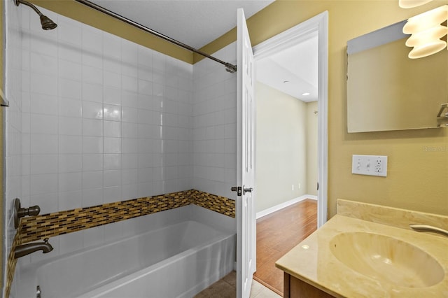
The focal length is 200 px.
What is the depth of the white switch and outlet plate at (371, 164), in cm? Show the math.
Edges: (351, 165), (387, 166)
Actual span: about 20.6 cm
Span in the image = sqrt((387 - 351)^2 + (166 - 165)^2) = 36 px
Distance from the camera = focal length * actual span / span in the image = 200 * 20.6 / 36 = 114.4 cm
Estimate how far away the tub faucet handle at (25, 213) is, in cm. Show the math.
Edges: (16, 198), (16, 228)
Actual span: about 16.8 cm
Span in the image = 228 - 198 = 30 px
Distance from the camera = focal length * actual span / span in the image = 200 * 16.8 / 30 = 112.0 cm
